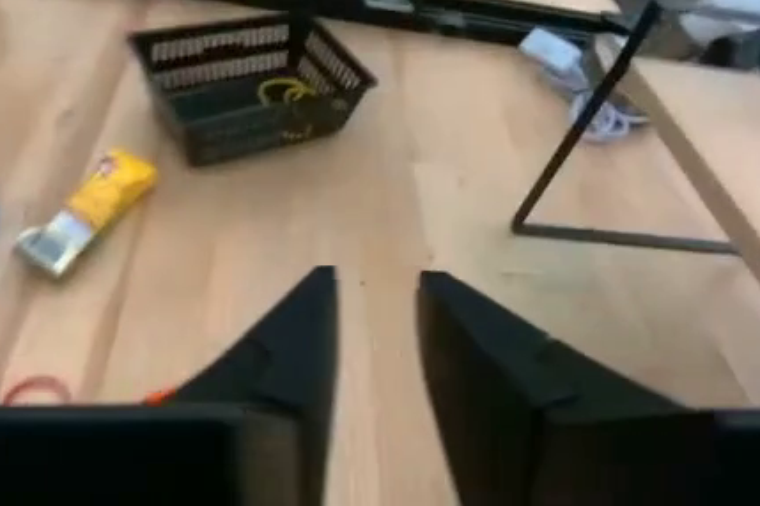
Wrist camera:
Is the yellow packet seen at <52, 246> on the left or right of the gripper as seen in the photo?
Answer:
left
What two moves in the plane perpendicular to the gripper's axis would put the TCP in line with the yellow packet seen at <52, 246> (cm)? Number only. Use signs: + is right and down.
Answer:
(-15.6, 8.2)
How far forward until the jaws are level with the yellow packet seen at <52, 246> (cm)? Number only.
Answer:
18.5
